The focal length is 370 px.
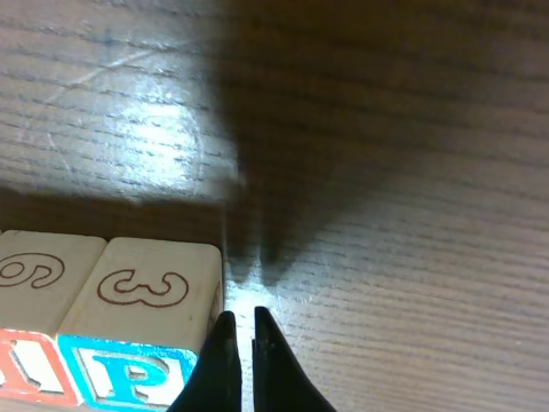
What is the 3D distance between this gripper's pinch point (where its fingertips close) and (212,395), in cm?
3.8

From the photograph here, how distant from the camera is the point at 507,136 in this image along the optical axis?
77 millimetres

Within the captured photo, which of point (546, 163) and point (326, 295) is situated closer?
point (546, 163)

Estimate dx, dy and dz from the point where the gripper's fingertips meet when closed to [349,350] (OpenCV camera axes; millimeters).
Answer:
(34, 11, 24)

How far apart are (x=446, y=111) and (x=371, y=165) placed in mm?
17

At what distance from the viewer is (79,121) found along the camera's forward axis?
7.6 cm

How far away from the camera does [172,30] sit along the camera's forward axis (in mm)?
66

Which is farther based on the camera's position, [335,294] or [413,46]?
[335,294]

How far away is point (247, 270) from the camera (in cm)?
10.0

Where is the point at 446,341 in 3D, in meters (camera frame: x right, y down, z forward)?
(0.050, 0.040, 0.114)

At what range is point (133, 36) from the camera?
6.6 cm

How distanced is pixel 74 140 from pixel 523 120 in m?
0.09

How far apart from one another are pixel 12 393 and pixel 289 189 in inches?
3.32

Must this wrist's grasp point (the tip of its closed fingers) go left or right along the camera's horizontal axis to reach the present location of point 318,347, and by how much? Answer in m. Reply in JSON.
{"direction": "right", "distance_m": 0.024}

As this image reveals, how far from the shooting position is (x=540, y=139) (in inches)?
3.04

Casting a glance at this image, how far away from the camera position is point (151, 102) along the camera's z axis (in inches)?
2.89

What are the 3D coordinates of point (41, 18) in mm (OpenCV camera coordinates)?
(-43, -35, 64)

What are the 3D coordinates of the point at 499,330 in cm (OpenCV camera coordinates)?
(6.2, 3.5, 11.0)

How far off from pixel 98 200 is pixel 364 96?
0.07 metres

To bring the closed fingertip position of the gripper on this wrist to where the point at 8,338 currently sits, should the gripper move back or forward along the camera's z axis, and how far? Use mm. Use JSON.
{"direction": "back", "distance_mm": 23}

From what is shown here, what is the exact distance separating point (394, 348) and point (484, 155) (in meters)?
0.07

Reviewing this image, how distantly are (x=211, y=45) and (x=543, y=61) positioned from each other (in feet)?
0.19

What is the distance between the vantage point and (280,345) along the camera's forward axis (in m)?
0.07

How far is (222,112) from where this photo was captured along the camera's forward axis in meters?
0.07
